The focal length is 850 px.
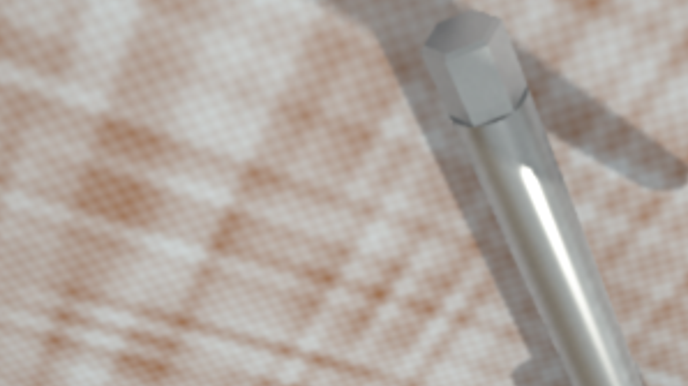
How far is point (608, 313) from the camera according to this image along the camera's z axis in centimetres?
11.9

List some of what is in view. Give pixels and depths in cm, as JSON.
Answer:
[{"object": "screwdriver", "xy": [569, 292], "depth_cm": 11.3}]

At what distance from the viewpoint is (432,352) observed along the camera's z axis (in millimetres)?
142

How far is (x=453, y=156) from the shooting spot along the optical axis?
117 millimetres

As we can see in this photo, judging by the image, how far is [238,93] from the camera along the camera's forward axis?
0.359 feet

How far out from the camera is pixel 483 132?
3.82 inches

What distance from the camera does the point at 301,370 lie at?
14.4 cm

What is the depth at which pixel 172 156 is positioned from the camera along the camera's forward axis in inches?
4.54

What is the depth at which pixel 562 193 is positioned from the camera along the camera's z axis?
10.5cm
